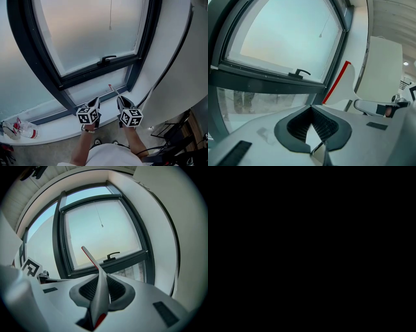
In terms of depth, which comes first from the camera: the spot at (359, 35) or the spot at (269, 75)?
the spot at (269, 75)
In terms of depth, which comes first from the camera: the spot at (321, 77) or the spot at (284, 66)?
the spot at (284, 66)
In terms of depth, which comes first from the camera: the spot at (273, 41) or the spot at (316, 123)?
the spot at (316, 123)
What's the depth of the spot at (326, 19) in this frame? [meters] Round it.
approx. 0.42 m
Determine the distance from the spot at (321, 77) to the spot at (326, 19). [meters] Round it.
approx. 0.61 m
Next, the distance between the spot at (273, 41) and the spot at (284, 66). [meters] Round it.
approx. 0.16 m
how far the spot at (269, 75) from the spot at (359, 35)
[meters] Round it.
approx. 1.01 m
